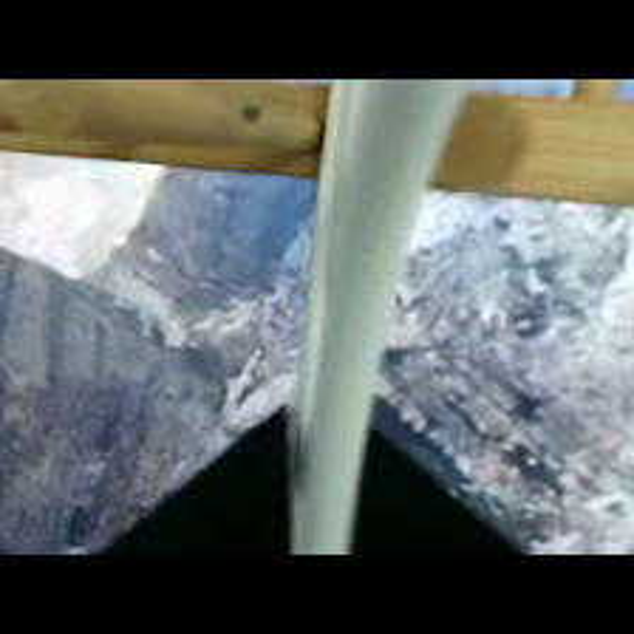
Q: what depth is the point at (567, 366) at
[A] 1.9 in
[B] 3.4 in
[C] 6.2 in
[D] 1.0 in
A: C
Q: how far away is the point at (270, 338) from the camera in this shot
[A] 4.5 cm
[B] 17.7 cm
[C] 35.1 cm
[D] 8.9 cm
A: B
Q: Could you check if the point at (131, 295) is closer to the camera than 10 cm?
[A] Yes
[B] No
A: B
